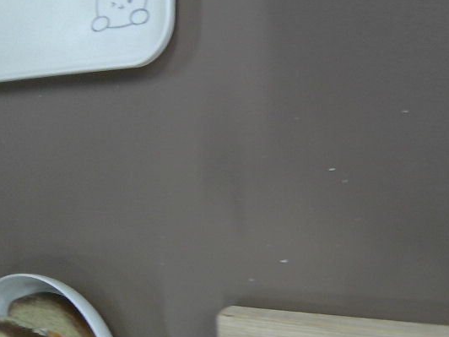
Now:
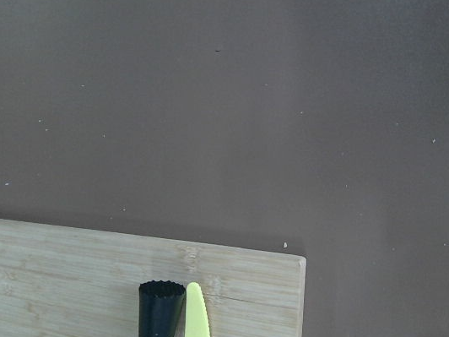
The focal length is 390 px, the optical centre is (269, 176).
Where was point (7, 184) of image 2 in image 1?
[283, 262]
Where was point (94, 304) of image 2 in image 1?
out of view
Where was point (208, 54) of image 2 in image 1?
out of view
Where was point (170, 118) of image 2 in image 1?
out of view
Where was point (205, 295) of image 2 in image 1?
out of view
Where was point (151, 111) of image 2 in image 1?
out of view
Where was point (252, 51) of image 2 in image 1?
out of view
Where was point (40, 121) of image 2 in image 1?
[328, 171]
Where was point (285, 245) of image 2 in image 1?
out of view
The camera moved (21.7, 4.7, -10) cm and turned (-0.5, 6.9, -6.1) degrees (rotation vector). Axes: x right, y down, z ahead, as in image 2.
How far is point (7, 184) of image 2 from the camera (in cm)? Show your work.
Same point in image 1: (283, 262)
Lens distortion: small
Corrected for the turn = (283, 262) rotated by (0.5, -6.9, 6.1) degrees = (227, 257)
Disparity in x = 227 - 7 = 220 px
Pixels from centre = 227 - 269 = -42 px
Depth = (focal length · move right - pixels from centre · move ahead) / disparity = (390 · 21.7 - (-42) · (-10)) / 220 = (8463 - 420) / 220 = 8043 / 220 = 36.6 cm
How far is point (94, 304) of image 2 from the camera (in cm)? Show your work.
Same point in image 1: out of view, so can't triangulate
Estimated depth ≈ 31.3 cm
